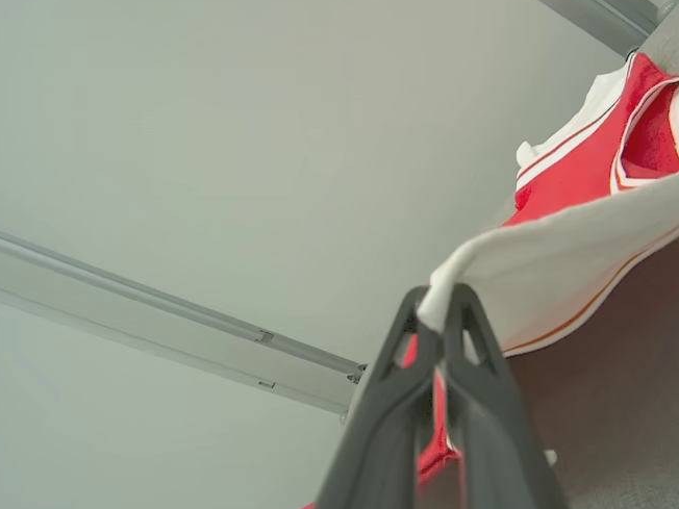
**how far behind the spot at pixel 195,502, depth-wise, is the spot at pixel 24,294, in cm? Answer in a sentence.**
The spot at pixel 24,294 is farther by 17.0cm.

**Which is closer: the spot at pixel 448,141, the spot at pixel 278,311? Answer in a sentence.**
The spot at pixel 448,141 is the nearer one.

**Range to the spot at pixel 211,28, in cm? Tell me briefly.**
Estimated at 79.7cm.

**Find the depth of the spot at pixel 376,72. Measure in cm. Tell me briefly.**
Maybe 78.1cm.

